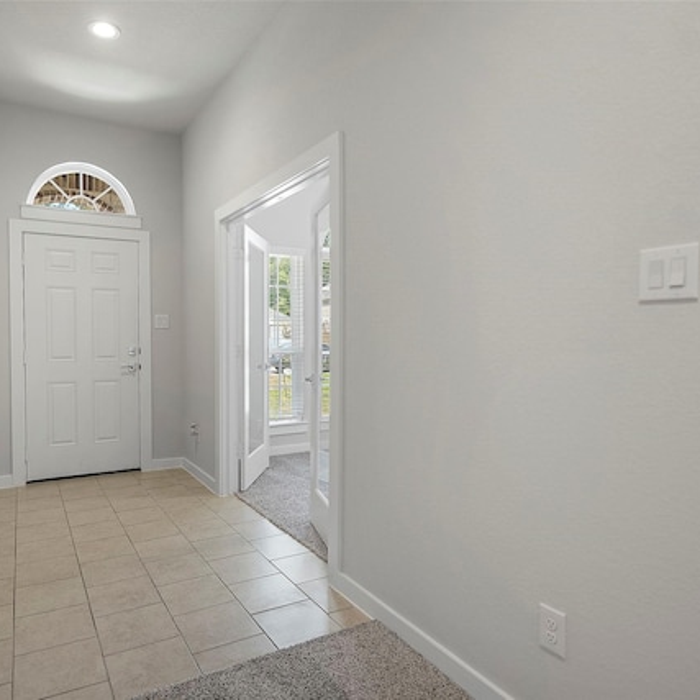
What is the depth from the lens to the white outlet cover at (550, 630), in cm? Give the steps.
Edge pixels: (540, 603), (564, 658)
Real size across the line of sight ≈ 16.5 cm
Apparent size = sqrt((564 - 540)^2 + (658 - 603)^2) = 60 px
Focal length ≈ 530 px
Distance from the camera = focal length * real size / apparent size = 530 * 16.5 / 60 = 145.8 cm
